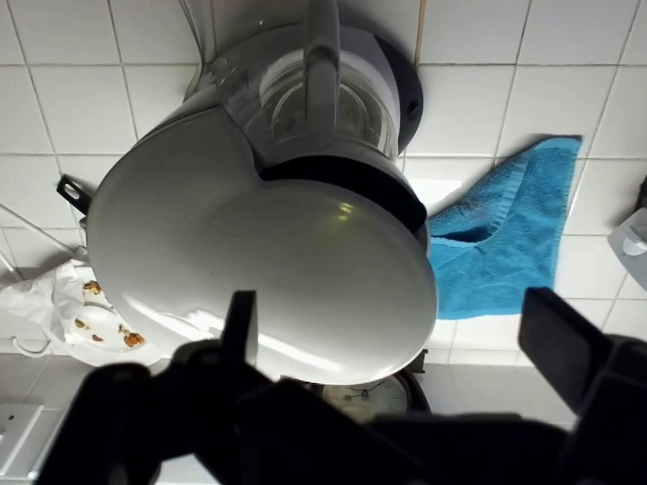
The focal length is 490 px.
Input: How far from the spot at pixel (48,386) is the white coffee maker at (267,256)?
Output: approximately 663 millimeters
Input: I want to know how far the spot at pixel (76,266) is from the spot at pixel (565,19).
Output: approximately 676 millimeters
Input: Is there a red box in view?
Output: no
